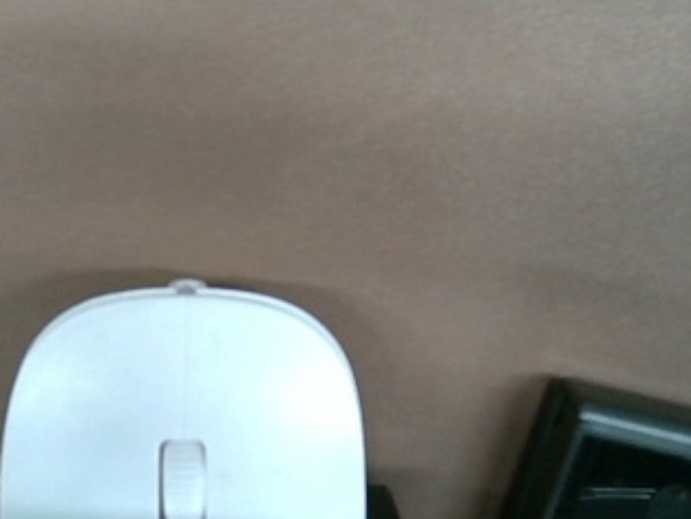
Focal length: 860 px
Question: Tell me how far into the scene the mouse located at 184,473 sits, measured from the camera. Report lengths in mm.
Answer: Around 130 mm.

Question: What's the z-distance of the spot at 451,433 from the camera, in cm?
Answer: Estimated at 15.4 cm.

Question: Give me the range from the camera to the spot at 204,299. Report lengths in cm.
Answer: About 13.0 cm from the camera.

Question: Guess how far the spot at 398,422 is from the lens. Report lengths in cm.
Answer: The depth is 15.3 cm.

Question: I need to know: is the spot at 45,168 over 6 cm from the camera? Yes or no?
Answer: Yes.

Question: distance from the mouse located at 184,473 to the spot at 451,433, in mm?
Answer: Around 49 mm.

